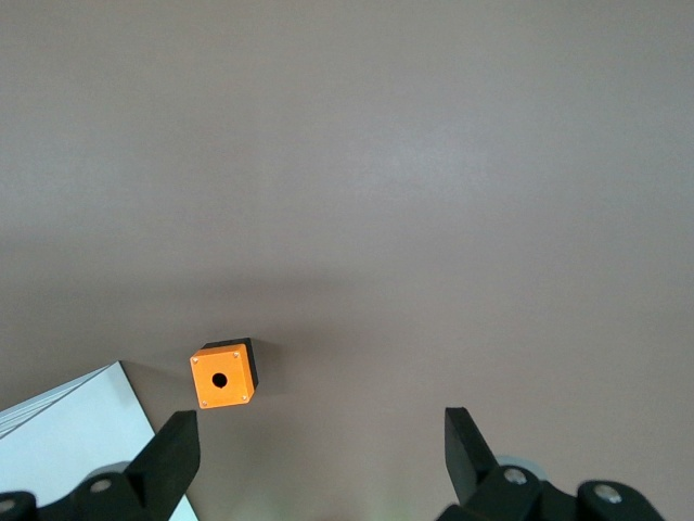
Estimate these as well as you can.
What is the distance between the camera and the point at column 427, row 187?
23.9 inches

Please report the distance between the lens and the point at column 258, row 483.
26.5 inches

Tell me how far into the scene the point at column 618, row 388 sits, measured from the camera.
25.2 inches

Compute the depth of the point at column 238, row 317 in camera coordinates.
25.1 inches

